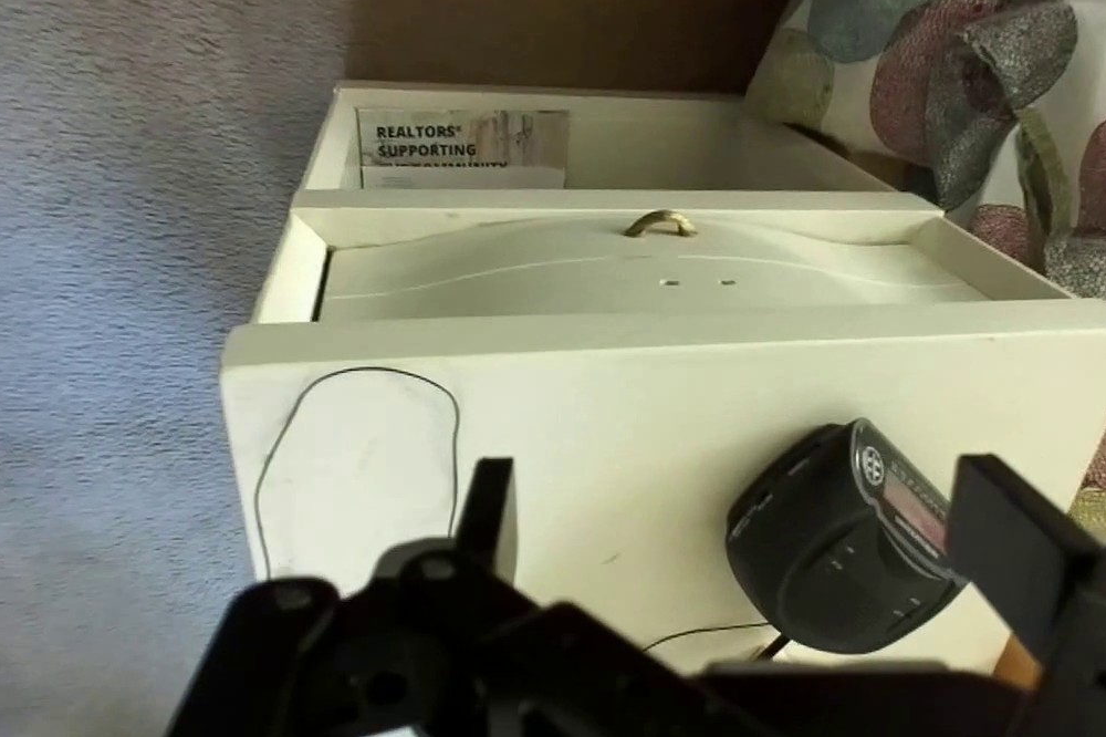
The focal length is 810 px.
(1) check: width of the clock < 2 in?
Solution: No
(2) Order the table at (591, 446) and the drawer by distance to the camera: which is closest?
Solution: table
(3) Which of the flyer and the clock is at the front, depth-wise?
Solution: clock
